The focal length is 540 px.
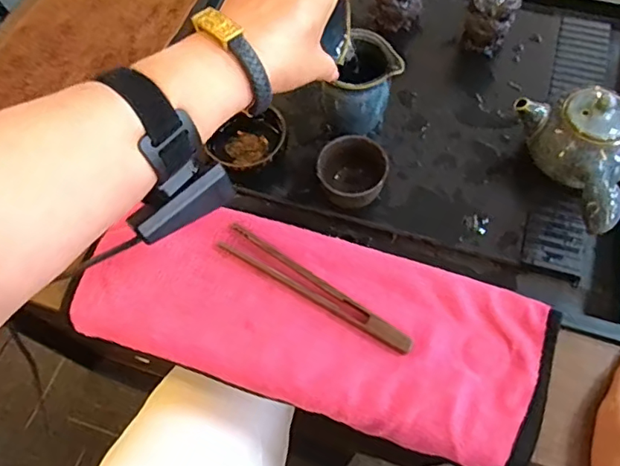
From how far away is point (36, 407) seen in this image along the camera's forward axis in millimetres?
938

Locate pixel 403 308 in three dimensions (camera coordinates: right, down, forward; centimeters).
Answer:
(7.4, 6.0, 42.7)

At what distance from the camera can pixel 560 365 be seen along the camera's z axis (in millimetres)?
409

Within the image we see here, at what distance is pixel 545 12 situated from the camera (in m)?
0.581

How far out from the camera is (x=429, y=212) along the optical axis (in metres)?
0.489

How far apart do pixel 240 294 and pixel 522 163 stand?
28.4cm

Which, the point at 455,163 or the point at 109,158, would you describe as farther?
the point at 455,163

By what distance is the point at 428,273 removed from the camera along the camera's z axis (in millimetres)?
435

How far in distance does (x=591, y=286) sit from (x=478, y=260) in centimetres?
9.7

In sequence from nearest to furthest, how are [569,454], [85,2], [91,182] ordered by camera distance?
[91,182] < [569,454] < [85,2]

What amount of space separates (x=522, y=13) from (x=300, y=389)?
464mm

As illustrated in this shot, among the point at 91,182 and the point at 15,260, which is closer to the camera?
the point at 15,260

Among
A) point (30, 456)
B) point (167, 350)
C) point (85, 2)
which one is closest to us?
point (167, 350)

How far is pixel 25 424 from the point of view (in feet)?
3.046

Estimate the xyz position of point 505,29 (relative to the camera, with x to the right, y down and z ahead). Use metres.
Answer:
(0.194, -0.201, 0.525)

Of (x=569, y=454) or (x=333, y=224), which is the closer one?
(x=569, y=454)

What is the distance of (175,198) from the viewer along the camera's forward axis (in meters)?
0.342

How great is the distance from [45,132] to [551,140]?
1.281 feet

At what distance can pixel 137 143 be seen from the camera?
0.968ft

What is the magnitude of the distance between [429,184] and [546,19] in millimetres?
250

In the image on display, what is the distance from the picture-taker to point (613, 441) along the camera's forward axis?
0.362 m

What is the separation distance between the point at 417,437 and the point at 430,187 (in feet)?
0.721

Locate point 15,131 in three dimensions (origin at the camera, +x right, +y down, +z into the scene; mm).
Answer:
(-138, -48, 255)
